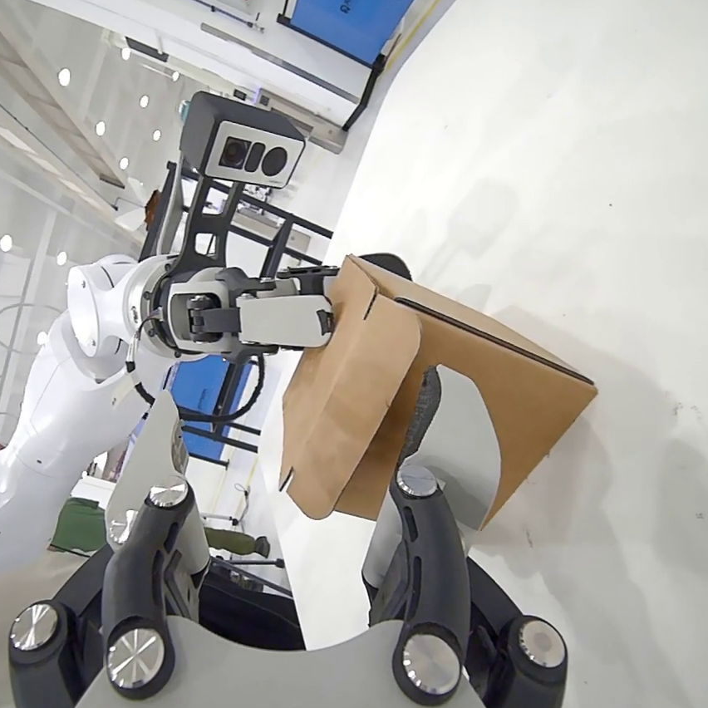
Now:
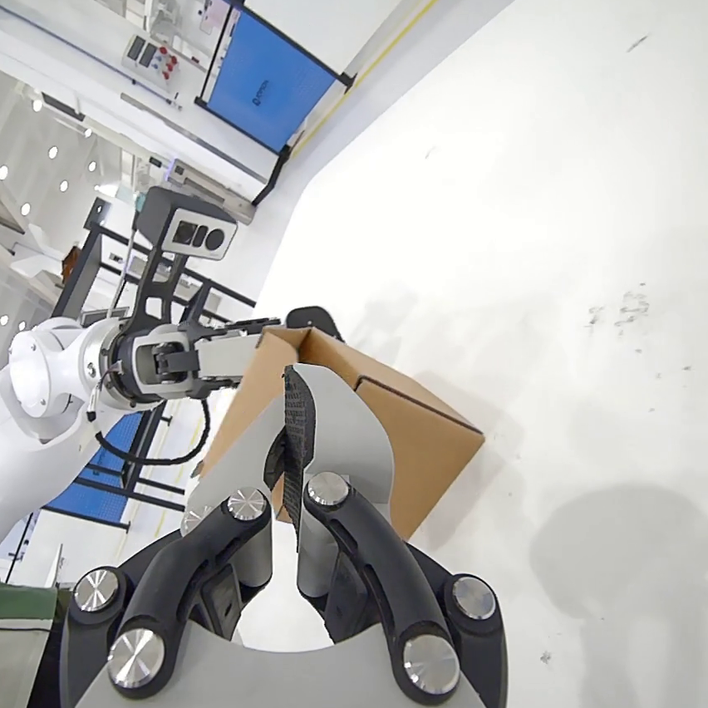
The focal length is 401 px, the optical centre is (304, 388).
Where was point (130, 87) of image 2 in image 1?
[210, 15]
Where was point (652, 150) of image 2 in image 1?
out of view
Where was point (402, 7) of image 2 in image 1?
out of view
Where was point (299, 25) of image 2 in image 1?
out of view
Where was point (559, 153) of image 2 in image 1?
out of view
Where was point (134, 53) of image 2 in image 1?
out of view
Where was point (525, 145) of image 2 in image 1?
out of view
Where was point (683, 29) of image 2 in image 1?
out of view
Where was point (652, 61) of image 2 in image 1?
out of view
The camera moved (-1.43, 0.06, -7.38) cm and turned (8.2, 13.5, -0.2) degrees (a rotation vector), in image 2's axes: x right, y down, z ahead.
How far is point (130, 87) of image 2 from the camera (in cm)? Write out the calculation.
In image 1: (210, 15)
Lens distortion: too large to triangulate
Depth by eye ≈ 290.9 cm
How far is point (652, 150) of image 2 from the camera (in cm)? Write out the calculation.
In image 1: out of view, so can't triangulate
Depth by eye ≈ 16.8 cm
